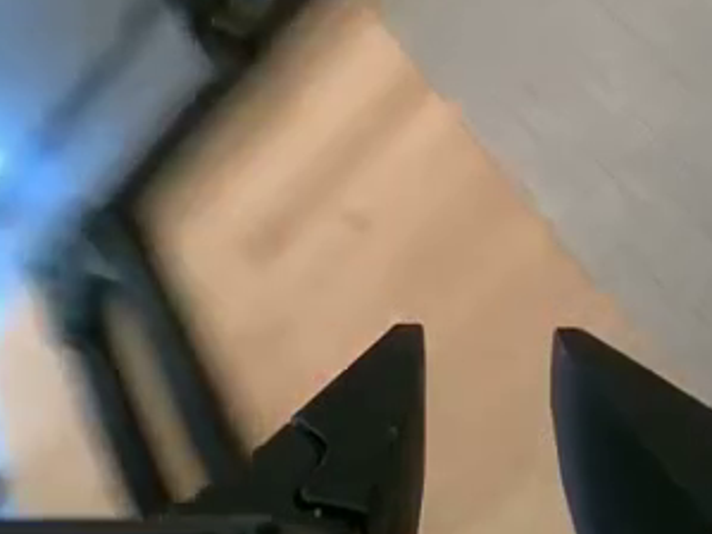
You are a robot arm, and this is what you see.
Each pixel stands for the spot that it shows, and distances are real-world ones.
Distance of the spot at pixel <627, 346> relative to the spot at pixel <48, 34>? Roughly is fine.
2.27m.
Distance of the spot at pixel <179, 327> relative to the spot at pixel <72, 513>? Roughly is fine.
0.12m.
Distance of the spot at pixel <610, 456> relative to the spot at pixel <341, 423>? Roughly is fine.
0.03m.
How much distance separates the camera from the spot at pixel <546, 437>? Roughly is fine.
0.29m.
